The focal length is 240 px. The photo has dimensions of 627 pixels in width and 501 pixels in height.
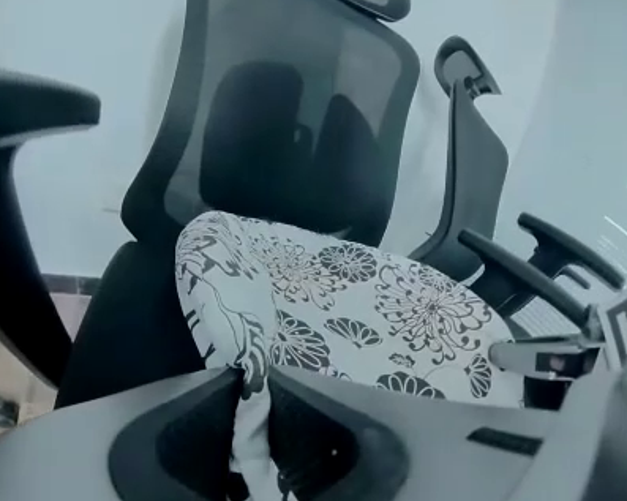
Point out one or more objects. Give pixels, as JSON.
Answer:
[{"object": "cushion", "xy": [370, 313]}]

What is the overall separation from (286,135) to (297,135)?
0.066 feet

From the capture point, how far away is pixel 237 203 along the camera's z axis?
35.3 centimetres

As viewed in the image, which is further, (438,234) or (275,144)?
(438,234)

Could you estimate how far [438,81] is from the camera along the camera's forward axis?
2.533 feet

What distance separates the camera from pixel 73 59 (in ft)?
0.81

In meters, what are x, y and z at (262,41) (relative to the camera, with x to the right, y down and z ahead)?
(-0.058, -0.327, 0.299)

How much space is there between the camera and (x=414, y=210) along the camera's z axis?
1073 mm

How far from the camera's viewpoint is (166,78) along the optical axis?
1.270ft

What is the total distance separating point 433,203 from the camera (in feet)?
3.59

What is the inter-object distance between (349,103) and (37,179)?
29.88 inches

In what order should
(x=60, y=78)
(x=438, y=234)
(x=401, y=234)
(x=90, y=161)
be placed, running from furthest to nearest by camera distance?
(x=401, y=234) → (x=438, y=234) → (x=90, y=161) → (x=60, y=78)

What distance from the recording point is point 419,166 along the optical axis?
96.2 centimetres

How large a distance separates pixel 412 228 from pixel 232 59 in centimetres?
103.3

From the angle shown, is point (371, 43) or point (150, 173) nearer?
point (150, 173)

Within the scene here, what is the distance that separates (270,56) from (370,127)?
22.3cm

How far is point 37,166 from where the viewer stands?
1.031ft

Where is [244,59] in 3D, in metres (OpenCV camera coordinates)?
(-0.085, -0.284, 0.286)
